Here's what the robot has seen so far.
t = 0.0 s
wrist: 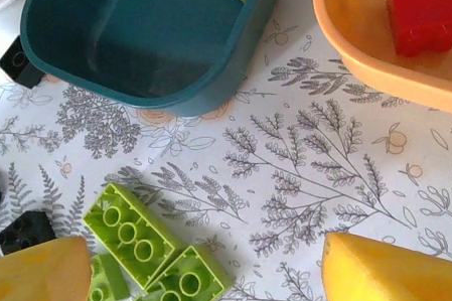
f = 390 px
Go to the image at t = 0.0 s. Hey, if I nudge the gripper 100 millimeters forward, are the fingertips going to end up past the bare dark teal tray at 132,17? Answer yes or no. No.
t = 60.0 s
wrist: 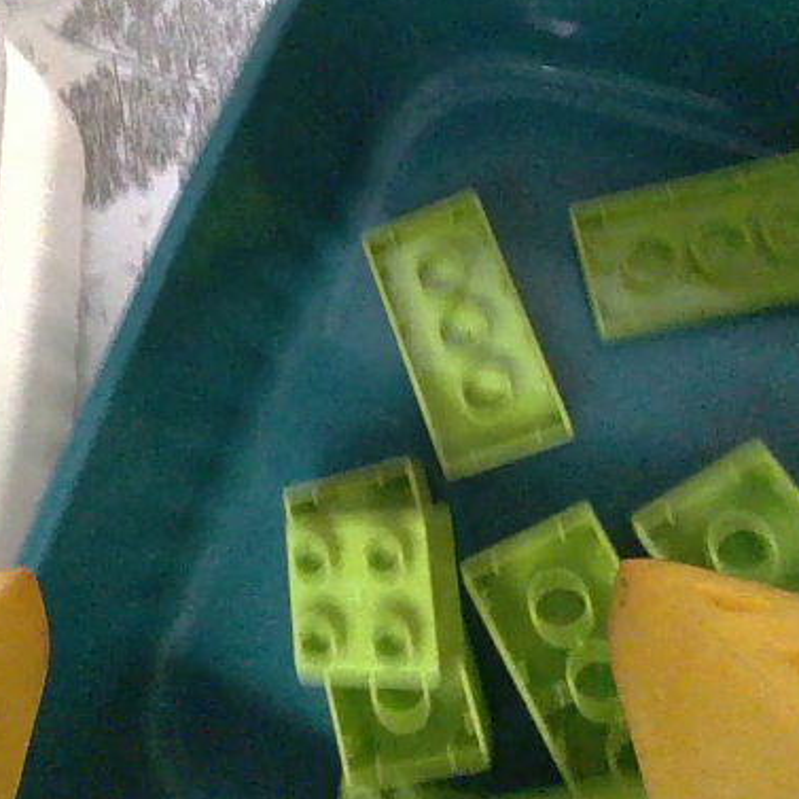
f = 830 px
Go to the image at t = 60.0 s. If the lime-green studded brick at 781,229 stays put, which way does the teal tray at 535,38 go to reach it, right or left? Right.
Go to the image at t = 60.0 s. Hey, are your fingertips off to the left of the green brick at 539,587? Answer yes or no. Yes.
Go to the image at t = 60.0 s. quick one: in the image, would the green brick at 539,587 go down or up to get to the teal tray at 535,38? Up.
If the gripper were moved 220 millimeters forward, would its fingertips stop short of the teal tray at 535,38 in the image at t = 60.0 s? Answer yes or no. No.
